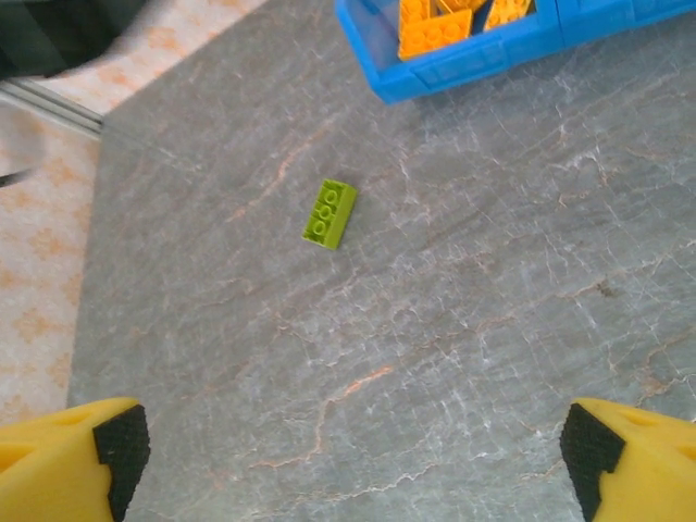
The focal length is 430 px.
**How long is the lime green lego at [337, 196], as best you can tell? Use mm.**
about 64 mm

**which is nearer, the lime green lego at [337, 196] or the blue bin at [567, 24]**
the blue bin

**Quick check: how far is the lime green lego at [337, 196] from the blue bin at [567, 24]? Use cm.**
about 22.9 cm

